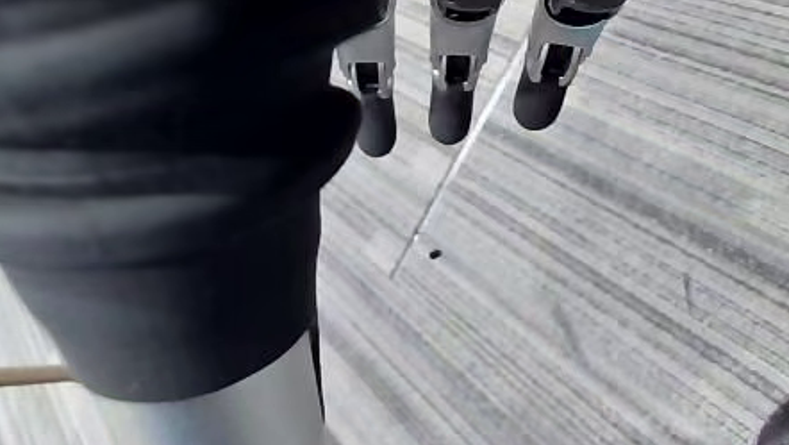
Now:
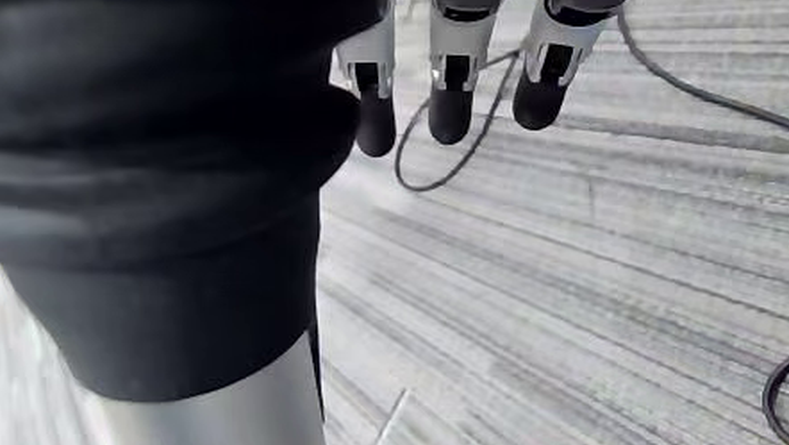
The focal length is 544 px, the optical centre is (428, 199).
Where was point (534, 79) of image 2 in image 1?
on the gripper
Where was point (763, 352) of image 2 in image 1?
out of view
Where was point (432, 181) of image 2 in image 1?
out of view
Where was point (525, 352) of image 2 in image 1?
out of view
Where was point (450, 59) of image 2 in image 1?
on the gripper
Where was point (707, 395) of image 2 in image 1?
out of view
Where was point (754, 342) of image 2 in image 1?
out of view
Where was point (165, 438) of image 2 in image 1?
on the gripper
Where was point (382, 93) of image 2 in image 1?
on the gripper
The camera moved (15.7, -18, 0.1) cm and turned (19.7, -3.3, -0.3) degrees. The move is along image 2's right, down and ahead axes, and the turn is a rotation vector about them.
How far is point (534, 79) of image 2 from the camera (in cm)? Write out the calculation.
Same point in image 1: it moves with the camera, so can't triangulate
Depth by eye ~ 16.9 cm
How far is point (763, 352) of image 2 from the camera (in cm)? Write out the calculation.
Same point in image 1: out of view, so can't triangulate
Depth by eye ~ 36.3 cm
